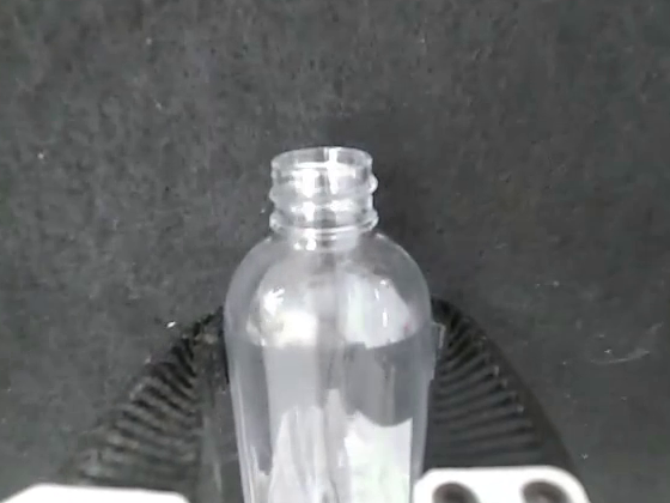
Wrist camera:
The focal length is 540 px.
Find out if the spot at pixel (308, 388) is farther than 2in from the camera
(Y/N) Y
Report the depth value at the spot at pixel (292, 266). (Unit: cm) About 11.0cm
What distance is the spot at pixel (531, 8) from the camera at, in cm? About 10.5cm
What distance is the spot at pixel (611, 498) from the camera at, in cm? About 15.4cm
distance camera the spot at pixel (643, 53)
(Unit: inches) About 4.3in
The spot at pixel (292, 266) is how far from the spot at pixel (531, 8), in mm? About 68mm
